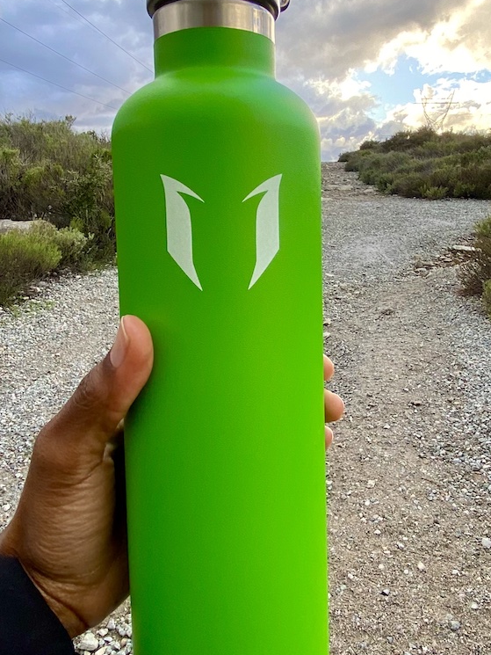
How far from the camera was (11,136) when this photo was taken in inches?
446

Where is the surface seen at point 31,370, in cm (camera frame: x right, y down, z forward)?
(-159, 30, 470)

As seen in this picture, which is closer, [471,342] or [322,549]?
[322,549]

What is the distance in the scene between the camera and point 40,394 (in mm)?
4315

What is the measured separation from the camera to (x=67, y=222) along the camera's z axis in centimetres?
849

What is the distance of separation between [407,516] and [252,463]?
2417mm

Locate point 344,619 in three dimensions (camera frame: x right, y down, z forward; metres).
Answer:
(0.40, 1.14, 2.50)

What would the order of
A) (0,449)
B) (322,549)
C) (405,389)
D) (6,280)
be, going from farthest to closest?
(6,280) → (405,389) → (0,449) → (322,549)

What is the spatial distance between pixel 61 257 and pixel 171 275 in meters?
6.59

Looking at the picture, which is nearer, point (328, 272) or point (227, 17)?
point (227, 17)

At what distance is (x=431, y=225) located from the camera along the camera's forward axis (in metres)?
10.2

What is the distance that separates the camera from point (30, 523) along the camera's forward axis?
1327 millimetres

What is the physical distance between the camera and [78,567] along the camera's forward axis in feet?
4.62

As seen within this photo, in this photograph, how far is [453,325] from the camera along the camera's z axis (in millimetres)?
5610

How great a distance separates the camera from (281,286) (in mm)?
936

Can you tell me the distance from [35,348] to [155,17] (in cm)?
447

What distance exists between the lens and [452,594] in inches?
102

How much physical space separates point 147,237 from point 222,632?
2.06 ft

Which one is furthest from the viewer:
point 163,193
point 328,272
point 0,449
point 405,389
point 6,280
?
point 328,272

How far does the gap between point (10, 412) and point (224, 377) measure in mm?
3520

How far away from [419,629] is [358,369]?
254 cm

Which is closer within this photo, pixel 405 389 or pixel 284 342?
pixel 284 342

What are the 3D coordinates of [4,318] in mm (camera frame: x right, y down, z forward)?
(-2170, -105, 5680)
